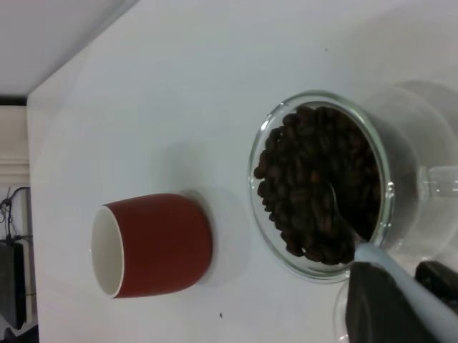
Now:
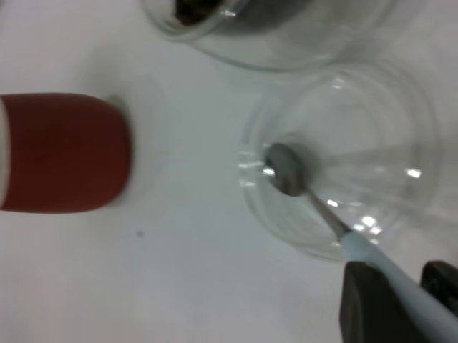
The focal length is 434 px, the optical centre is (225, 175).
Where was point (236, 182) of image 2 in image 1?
[313, 309]
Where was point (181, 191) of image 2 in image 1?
[260, 296]
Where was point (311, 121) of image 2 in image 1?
hidden
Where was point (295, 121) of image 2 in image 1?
hidden
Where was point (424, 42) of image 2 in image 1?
out of view
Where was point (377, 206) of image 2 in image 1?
out of view
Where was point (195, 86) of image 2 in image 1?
hidden
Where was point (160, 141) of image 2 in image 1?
[241, 248]
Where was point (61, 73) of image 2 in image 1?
[143, 151]
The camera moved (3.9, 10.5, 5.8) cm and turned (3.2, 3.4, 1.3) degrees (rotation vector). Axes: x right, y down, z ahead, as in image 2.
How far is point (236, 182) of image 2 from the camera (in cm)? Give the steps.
In image 1: (313, 309)
Lens distortion: small
Without the rotation = (313, 309) rotated by (-3.2, -3.4, -1.3) degrees = (291, 333)
Parallax in y = 333 − 182 = 151 px
Pixels from centre = 333 − 175 = 158 px
Depth = (focal length × move down − pixels from centre × move ahead) ÷ parallax = (434 × 10.5 − 158 × 5.8) ÷ 151 = (4557 − 916.4) ÷ 151 = 3640.6 ÷ 151 = 24.1 cm
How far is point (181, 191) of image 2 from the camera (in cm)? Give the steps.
In image 1: (260, 296)
Lens distortion: small
Without the rotation = (260, 296) rotated by (-3.2, -3.4, -1.3) degrees = (238, 322)
Parallax in y = 322 − 191 = 131 px
Pixels from centre = 322 − 175 = 147 px
Depth = (focal length × move down − pixels from centre × move ahead) ÷ parallax = (434 × 10.5 − 147 × 5.8) ÷ 131 = (4557 − 852.6) ÷ 131 = 3704.4 ÷ 131 = 28.3 cm
